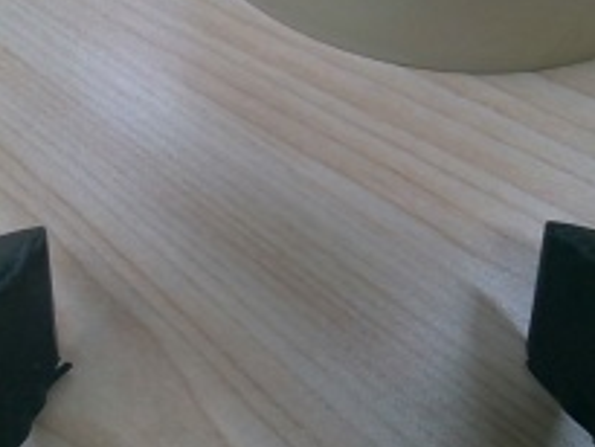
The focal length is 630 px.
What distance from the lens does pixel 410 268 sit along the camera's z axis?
113mm

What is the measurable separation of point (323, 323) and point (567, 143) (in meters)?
0.06

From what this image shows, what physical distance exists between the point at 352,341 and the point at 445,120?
5.0 cm

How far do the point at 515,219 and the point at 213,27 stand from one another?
0.238 feet

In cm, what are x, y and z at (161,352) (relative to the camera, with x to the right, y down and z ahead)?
(-2.3, 2.1, 10.2)

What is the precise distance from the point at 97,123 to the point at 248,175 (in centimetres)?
3.2

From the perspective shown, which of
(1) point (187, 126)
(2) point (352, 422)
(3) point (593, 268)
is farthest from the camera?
(1) point (187, 126)

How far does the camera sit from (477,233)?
117mm

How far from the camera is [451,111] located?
129mm

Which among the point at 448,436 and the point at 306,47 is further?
the point at 306,47

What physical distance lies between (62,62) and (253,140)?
0.04 m

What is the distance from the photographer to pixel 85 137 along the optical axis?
0.12 meters

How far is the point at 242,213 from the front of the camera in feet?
0.38

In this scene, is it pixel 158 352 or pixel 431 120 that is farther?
pixel 431 120

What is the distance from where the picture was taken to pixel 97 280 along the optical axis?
0.11 meters

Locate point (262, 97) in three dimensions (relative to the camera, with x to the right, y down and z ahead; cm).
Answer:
(-0.7, -2.6, 12.7)

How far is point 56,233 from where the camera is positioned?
11.0cm

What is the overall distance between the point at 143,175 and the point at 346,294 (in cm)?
4.3

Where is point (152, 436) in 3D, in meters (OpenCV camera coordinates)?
(-0.023, 0.033, 0.096)

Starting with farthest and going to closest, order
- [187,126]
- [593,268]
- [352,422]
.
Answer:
[187,126], [352,422], [593,268]

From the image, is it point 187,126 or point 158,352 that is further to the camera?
point 187,126

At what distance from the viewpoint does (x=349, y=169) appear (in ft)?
0.40

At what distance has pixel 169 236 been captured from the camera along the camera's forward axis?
0.11 m
